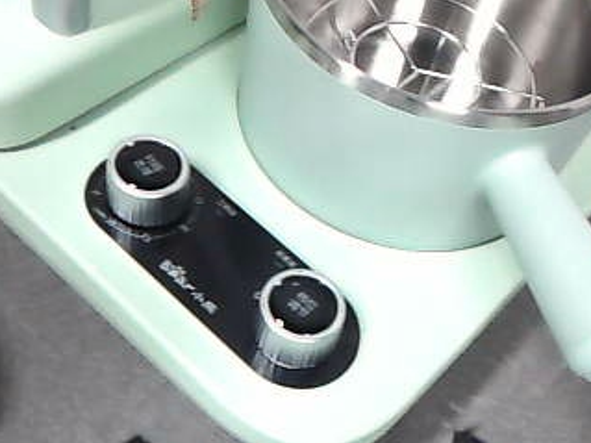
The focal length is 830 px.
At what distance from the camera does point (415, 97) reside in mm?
287

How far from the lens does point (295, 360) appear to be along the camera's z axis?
310mm

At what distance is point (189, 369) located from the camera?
1.013ft

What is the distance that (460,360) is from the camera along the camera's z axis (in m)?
0.393

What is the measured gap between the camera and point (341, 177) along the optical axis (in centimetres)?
33.1

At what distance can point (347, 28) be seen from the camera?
392 millimetres

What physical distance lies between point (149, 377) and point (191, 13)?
0.540 feet

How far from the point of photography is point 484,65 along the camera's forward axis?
15.51 inches

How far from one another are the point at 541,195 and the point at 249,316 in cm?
11.8

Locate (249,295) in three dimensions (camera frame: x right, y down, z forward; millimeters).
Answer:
(-18, 29, 328)

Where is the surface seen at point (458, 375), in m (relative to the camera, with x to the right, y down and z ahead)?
(0.076, 0.072, 0.388)

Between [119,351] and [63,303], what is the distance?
3.5 centimetres

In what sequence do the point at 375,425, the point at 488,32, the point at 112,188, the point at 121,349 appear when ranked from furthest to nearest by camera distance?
the point at 488,32 > the point at 121,349 > the point at 112,188 > the point at 375,425

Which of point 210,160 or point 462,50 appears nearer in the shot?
point 210,160

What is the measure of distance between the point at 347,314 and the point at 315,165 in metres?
0.061

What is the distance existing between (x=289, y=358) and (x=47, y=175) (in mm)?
129

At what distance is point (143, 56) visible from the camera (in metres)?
0.375

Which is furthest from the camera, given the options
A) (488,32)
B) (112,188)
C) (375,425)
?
(488,32)

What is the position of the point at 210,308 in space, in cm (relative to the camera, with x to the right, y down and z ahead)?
(-3.3, 3.4, 32.2)

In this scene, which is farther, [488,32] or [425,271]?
[488,32]

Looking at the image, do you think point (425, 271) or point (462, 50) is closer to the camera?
point (425, 271)

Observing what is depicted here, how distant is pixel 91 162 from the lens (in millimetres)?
356

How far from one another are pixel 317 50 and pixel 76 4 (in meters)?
0.111
